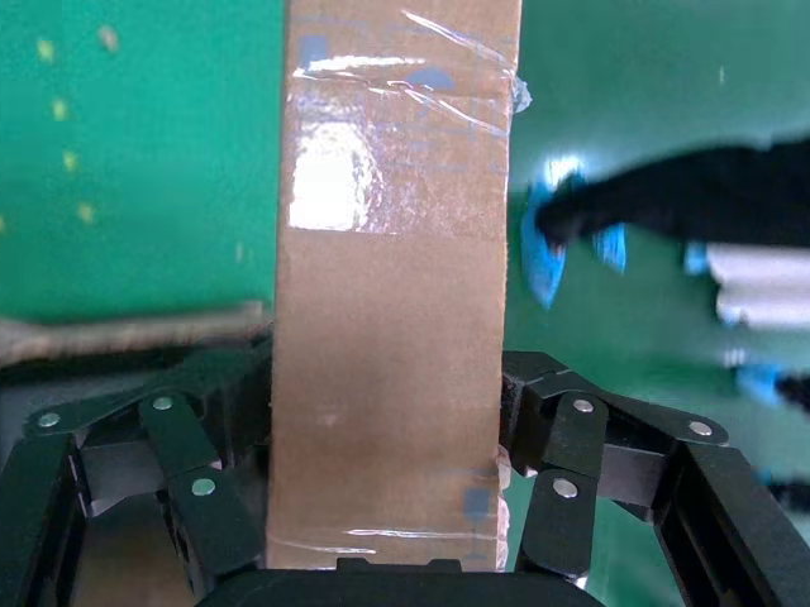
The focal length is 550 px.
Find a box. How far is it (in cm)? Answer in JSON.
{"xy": [400, 66], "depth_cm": 11.6}
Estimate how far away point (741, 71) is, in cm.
94.5
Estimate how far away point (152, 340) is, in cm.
51.7
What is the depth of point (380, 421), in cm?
12.0
